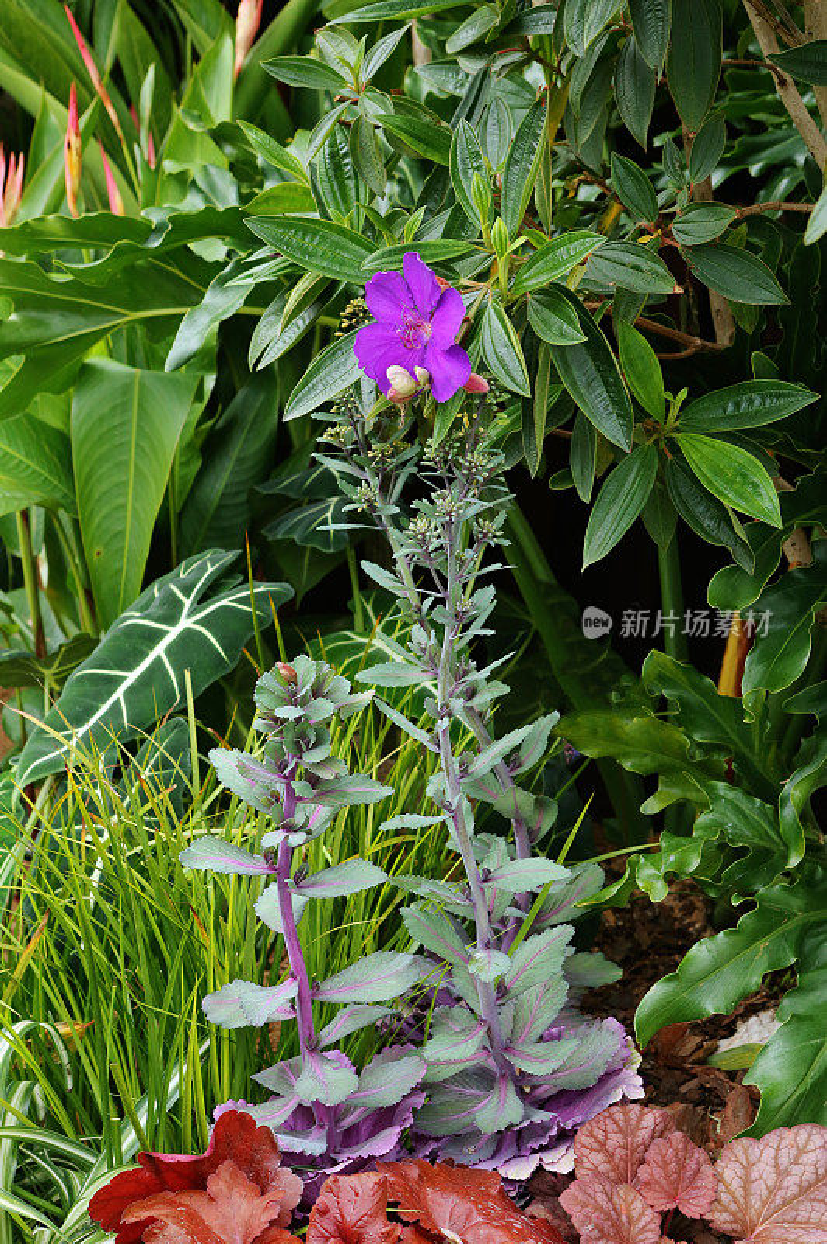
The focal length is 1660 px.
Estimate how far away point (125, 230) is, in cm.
136.9
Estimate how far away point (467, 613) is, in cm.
93.7
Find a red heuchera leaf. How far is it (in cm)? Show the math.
Location: (619, 1142)
Edges: (574, 1168), (667, 1111)
Size in the image = √((667 - 574)² + (1168 - 1111)²) = 109 px
True size ≈ 6.3 cm
Distance from the camera = focal length · true size / size in the image = 1660 · 6.3 / 109 = 95.9 cm
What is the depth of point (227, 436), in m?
1.629
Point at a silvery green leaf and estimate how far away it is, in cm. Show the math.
Location: (375, 978)
Edges: (314, 994), (429, 964)
Size in the image = √((429 - 314)² + (994 - 964)²) = 119 px
True size ≈ 6.9 cm
Distance from the camera = focal length · true size / size in the image = 1660 · 6.9 / 119 = 96.3 cm
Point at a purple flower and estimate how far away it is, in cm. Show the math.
Location: (414, 330)
Edges: (395, 272), (437, 400)
Size in the image = √((437 - 395)² + (400 - 272)²) = 135 px
True size ≈ 7.2 cm
Distance from the camera = focal length · true size / size in the image = 1660 · 7.2 / 135 = 88.5 cm
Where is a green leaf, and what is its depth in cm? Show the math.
Location: (151, 661)
Edges: (17, 776), (285, 583)
Size in the image = √((285 - 17)² + (776 - 583)²) = 330 px
True size ≈ 26.5 cm
Distance from the camera = focal length · true size / size in the image = 1660 · 26.5 / 330 = 133.3 cm
